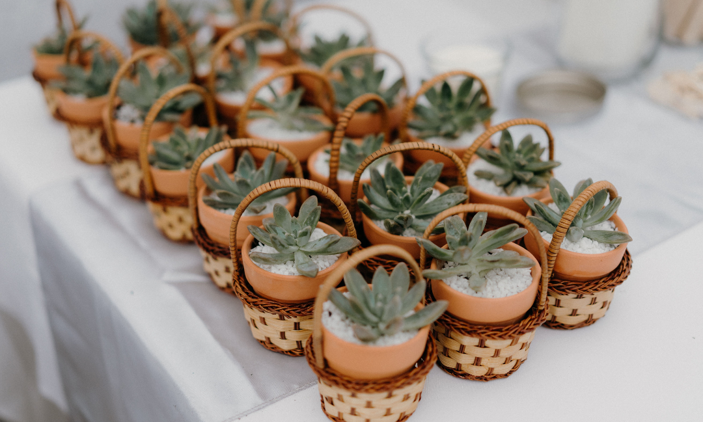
So how long's the silver metal lid at (561, 95) (cm)? Reply in plain English.
Answer:
The longest measurement of the silver metal lid at (561, 95) is around 8.2 cm.
So how long's the succulent plant at (385, 303) (cm)? Reply in plain English.
Answer:
The longest measurement of the succulent plant at (385, 303) is around 6.5 cm.
Across, is the potted succulent in basket at (377, 324) bigger than 3.3 cm? Answer yes or no.
Answer:
yes
In this image, is the basket handle at (501, 213) narrower than 4 cm? Answer yes or no.
Answer:
no
